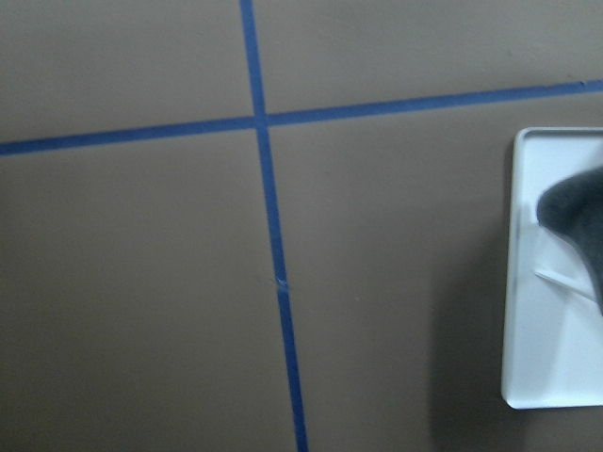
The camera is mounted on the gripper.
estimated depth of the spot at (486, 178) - 356 mm
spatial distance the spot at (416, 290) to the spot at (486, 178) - 108 mm
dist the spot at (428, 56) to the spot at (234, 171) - 176 mm
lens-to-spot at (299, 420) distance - 381 mm
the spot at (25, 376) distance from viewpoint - 363 mm
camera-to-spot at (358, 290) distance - 366 mm
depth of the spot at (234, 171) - 346 mm
